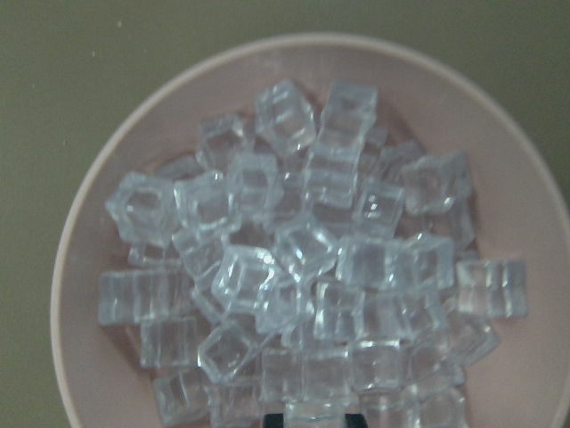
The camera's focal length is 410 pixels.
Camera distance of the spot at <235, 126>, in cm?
The depth is 19.2 cm.
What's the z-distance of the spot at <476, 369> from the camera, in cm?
The spot at <476, 369> sits about 20.1 cm away.
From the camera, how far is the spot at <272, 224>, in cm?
Looks like 19.8 cm.
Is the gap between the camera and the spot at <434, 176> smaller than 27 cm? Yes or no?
yes
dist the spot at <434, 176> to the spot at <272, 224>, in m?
About 0.080 m apart.
